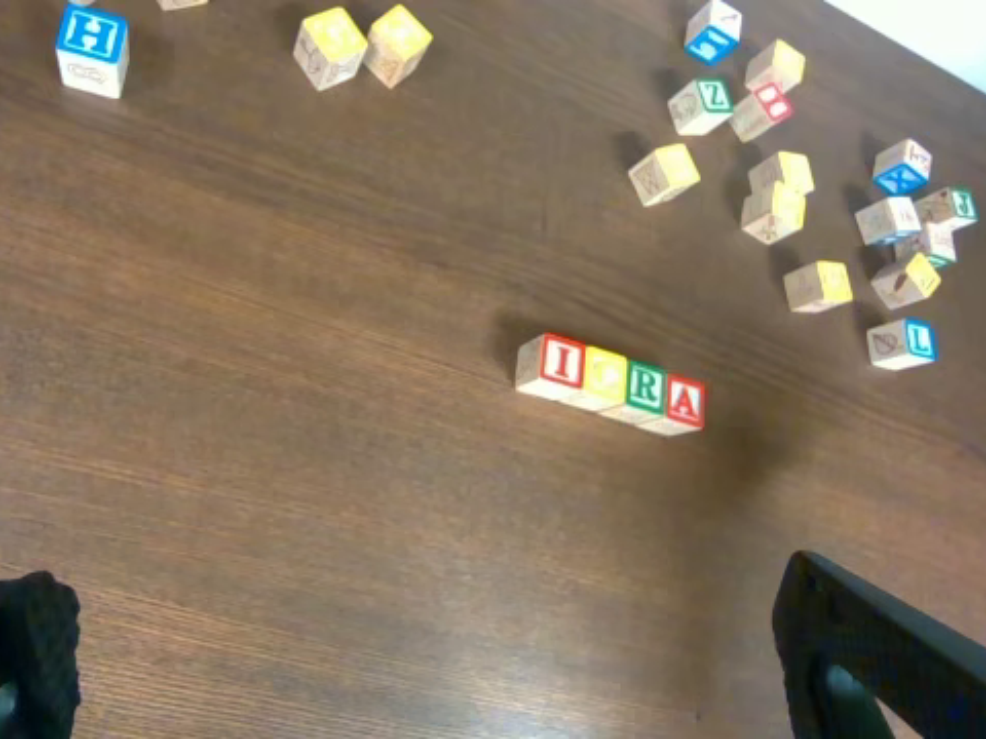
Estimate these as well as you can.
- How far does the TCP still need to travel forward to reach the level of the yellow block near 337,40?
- 37.2cm
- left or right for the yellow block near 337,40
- left
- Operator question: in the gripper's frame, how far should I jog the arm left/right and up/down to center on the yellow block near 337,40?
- left: 4.2cm, up: 7.5cm
